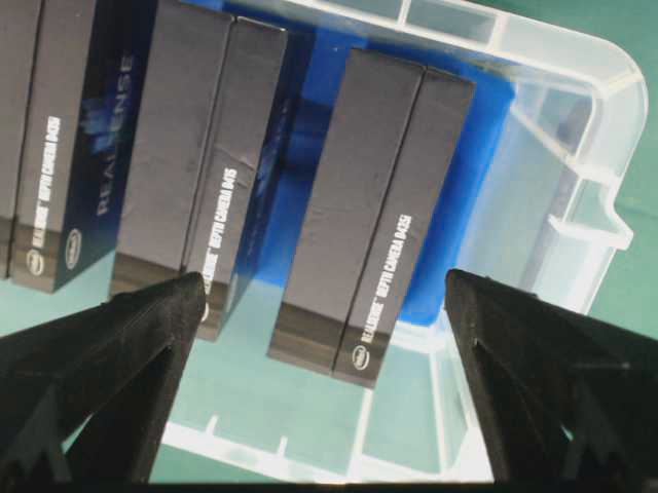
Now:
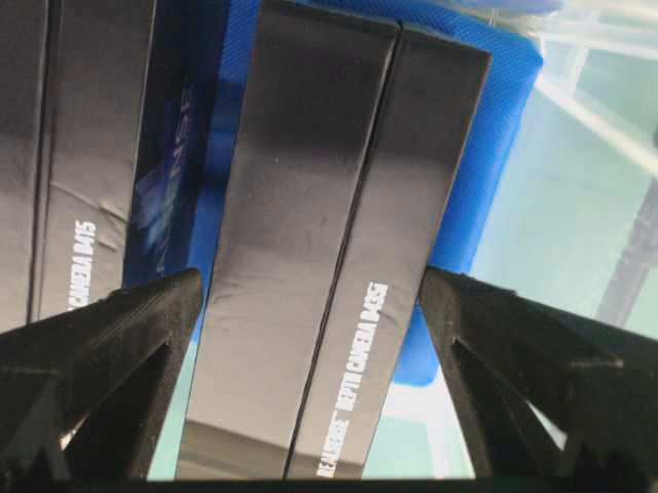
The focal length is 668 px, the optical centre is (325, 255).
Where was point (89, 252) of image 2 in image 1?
[231, 187]
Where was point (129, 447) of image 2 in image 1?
on the gripper
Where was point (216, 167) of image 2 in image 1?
[295, 157]
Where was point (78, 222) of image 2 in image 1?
[227, 169]
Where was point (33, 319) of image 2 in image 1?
[192, 228]
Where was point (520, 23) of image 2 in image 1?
[505, 70]
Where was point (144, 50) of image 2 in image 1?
[276, 72]
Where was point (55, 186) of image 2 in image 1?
[216, 146]
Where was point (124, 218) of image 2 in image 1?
[254, 168]
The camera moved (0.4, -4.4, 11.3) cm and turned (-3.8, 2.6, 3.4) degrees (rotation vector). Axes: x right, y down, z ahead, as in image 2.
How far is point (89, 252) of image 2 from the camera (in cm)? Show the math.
Match in image 1: (231, 187)
Lens distortion: small
With the camera's turn undone = (231, 187) rotated by (3.8, -2.6, -3.4) degrees = (194, 148)
Parallax in x = 194 - 89 = 105 px
Pixels from centre = 194 - 325 = -131 px
Depth = (focal length · move right - pixels from centre · move ahead) / parallax = (668 · 0.4 - (-131) · 11.3) / 105 = (267.2 - (-1480.3)) / 105 = 1747.5 / 105 = 16.6 cm
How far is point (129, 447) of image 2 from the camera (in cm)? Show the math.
Match in image 1: it moves with the camera, so can't triangulate
Depth ≈ 11.8 cm
